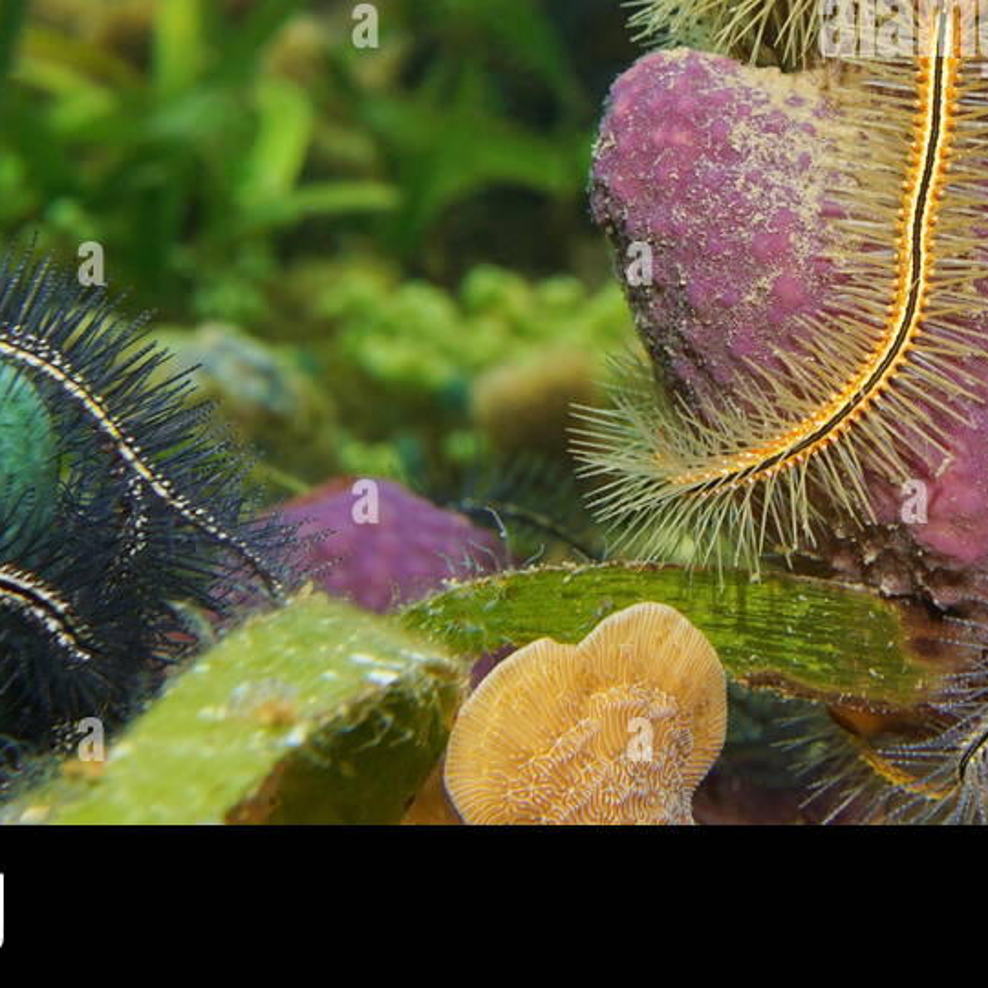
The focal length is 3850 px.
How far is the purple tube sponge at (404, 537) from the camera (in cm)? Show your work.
Endpoints: (271, 515), (508, 561)
Physical span ≈ 3.3 cm
Apparent span = √((508 − 271)² + (561 − 515)²) = 241 px
Distance from the camera = focal length × physical span ÷ apparent span = 3850 × 3.3 ÷ 241 = 52.7 cm
